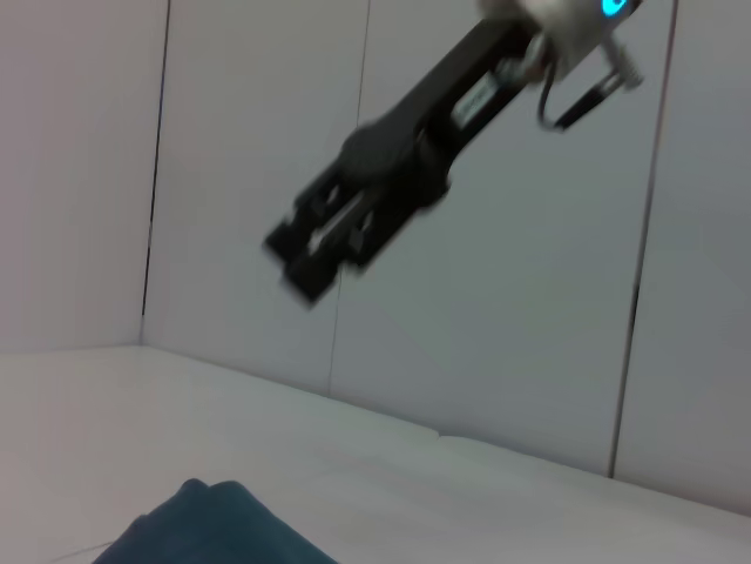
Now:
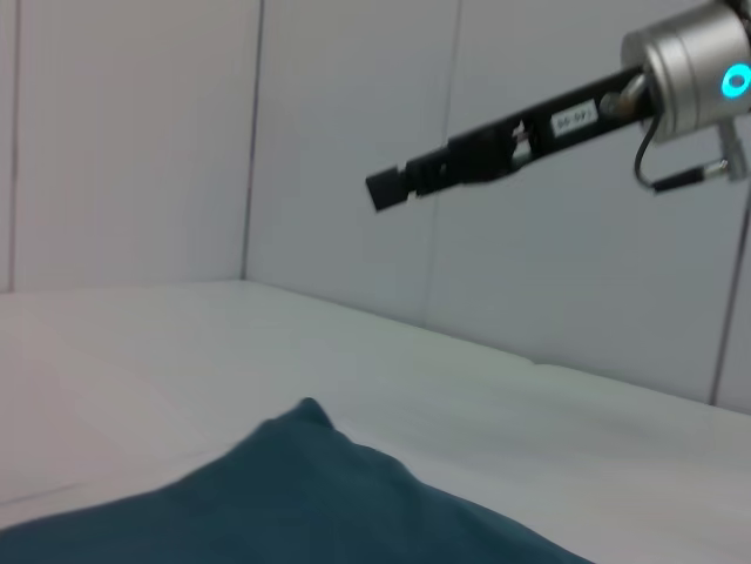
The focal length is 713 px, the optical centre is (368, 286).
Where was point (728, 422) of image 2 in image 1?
[625, 495]
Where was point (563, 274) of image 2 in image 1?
[466, 343]
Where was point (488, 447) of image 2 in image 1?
[389, 534]
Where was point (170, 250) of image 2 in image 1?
[60, 315]
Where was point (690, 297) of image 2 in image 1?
[586, 368]
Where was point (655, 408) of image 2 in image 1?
[556, 481]
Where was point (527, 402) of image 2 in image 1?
[430, 479]
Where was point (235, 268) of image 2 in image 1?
[132, 333]
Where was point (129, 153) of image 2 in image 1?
[16, 213]
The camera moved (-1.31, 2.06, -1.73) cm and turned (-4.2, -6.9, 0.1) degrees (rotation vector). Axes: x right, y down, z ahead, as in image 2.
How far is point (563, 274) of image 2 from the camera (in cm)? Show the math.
In image 1: (466, 343)
Lens distortion: small
With the camera's turn undone = (466, 343) rotated by (4.2, 6.9, -0.1) degrees = (555, 291)
Shift in y = 291 − 274 = 17 px
Pixels from centre = 291 − 286 = 5 px
Depth = (focal length × move down − pixels from centre × move ahead) ÷ shift = (713 × 2.06 − 5 × (-1.73)) ÷ 17 = (1468.78 − (-8.65)) ÷ 17 = 1477.43 ÷ 17 = 86.9 cm
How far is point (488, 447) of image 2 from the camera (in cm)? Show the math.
In image 1: (389, 534)
Lens distortion: small
With the camera's turn undone = (389, 534) rotated by (4.2, 6.9, -0.1) degrees = (475, 479)
Shift in y = 479 − 447 = 32 px
Pixels from centre = 479 − 286 = 193 px
Depth = (focal length × move down − pixels from centre × move ahead) ÷ shift = (713 × 2.06 − 193 × (-1.73)) ÷ 32 = (1468.78 − (-333.89)) ÷ 32 = 1802.67 ÷ 32 = 56.3 cm
